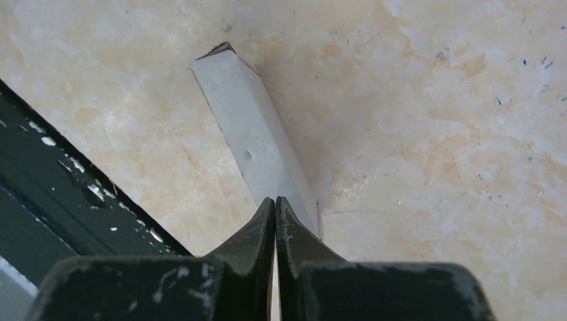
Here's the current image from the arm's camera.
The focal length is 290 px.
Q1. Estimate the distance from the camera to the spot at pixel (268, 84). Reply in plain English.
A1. The camera's distance to the spot at pixel (268, 84) comes out to 23.5 centimetres.

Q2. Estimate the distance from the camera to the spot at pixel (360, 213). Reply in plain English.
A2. The camera's distance to the spot at pixel (360, 213) comes out to 24.4 centimetres.

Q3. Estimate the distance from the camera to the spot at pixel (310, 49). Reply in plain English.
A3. The camera's distance to the spot at pixel (310, 49) comes out to 22.9 centimetres.

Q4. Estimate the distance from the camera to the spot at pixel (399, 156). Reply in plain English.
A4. The camera's distance to the spot at pixel (399, 156) comes out to 23.6 centimetres.

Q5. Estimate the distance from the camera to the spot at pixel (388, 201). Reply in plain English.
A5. The camera's distance to the spot at pixel (388, 201) comes out to 24.2 centimetres.

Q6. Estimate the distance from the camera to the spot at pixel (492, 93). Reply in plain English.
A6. The camera's distance to the spot at pixel (492, 93) comes out to 22.6 centimetres.

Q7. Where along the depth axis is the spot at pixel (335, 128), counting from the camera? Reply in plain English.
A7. The depth at the spot at pixel (335, 128) is 23.6 centimetres.

